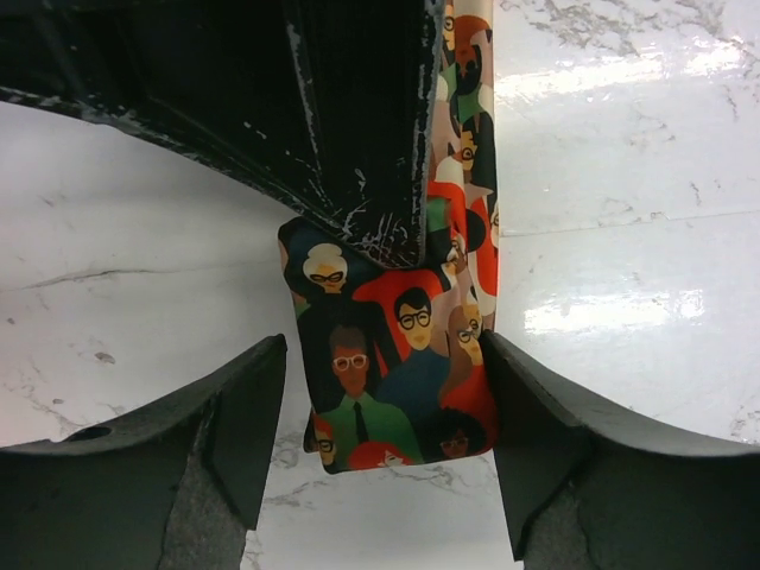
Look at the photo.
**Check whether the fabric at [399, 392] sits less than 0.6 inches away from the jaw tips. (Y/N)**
N

